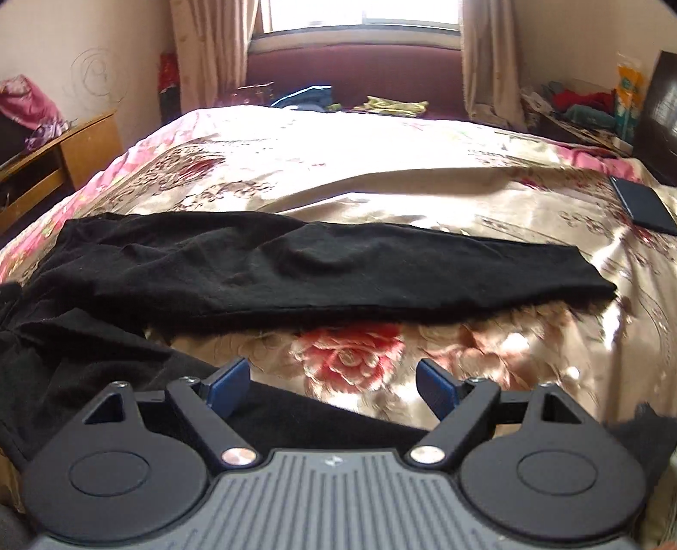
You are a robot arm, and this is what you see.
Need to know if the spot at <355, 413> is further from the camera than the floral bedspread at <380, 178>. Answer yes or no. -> no
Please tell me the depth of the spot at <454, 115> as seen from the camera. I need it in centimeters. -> 159.5 cm
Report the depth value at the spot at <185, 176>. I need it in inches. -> 23.7 in
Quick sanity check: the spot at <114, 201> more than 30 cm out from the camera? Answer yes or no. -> yes
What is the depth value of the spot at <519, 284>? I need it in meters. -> 0.297 m
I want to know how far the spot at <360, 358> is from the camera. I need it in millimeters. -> 256 mm
